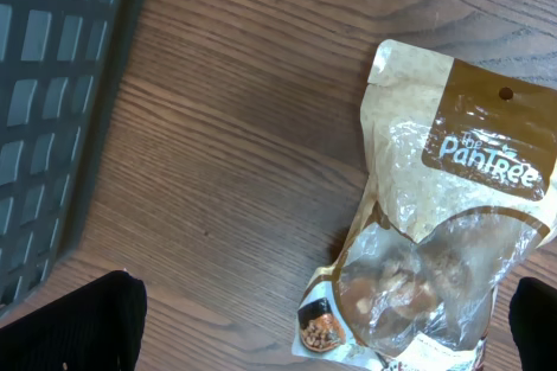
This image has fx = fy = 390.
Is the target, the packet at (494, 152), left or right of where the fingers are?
That's right.
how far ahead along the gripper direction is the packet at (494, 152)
Looks like 12.0 cm.
